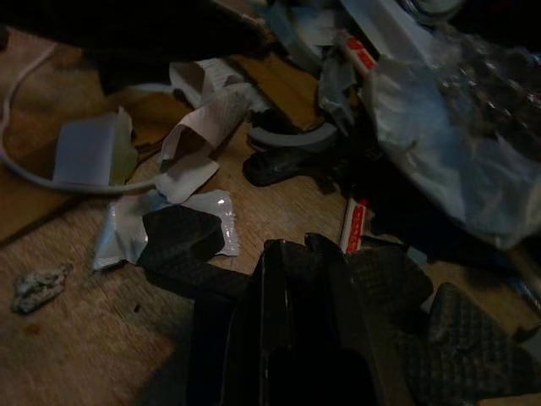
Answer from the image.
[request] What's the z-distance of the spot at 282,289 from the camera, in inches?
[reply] Looks like 3.0 in.
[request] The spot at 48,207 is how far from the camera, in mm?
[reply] 150 mm.
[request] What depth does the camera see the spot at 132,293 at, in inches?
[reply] Close to 5.7 in.
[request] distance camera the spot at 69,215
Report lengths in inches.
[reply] About 6.3 in from the camera.
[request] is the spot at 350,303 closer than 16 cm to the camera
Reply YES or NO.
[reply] YES
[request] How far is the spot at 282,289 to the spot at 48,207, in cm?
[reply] About 12.5 cm.
